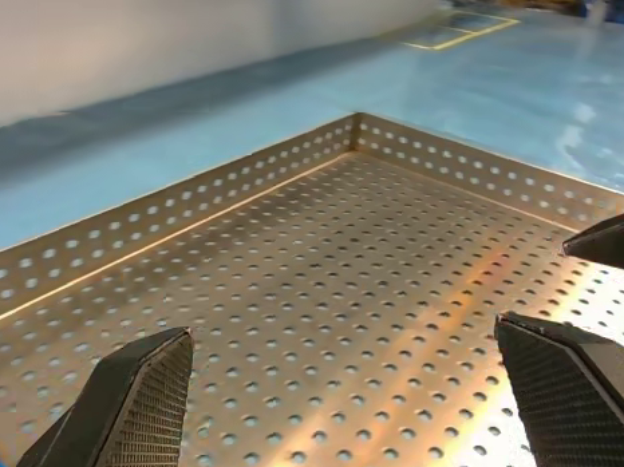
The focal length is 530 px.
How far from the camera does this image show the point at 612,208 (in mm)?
389

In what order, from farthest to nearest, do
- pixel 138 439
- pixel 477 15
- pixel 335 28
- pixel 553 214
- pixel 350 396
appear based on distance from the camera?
1. pixel 477 15
2. pixel 335 28
3. pixel 553 214
4. pixel 350 396
5. pixel 138 439

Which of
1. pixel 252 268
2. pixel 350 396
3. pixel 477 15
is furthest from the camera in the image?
pixel 477 15

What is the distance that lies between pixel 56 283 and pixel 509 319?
291 mm

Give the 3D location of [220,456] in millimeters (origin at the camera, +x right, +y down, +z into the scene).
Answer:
(-41, 100, 229)

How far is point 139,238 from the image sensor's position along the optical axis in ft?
1.159

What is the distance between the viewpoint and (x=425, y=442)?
23.8 centimetres

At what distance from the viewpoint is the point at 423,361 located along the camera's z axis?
0.279 m

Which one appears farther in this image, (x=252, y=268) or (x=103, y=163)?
(x=103, y=163)

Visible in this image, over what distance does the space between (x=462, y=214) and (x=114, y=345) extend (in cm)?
27.2

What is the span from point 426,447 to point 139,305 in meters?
0.181

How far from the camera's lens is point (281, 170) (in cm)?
44.2

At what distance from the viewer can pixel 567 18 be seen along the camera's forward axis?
111.7cm

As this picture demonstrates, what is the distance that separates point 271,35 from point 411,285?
0.567m

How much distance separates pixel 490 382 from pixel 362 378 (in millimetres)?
67

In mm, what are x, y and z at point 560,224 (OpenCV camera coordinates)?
(192, -7, 412)

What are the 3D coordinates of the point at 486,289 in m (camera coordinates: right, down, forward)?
(0.110, 0.036, 0.335)

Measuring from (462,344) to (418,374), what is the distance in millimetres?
35

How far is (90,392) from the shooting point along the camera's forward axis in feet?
0.243

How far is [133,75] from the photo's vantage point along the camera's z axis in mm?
632

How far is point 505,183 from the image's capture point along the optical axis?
0.430 metres

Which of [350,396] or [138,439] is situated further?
[350,396]
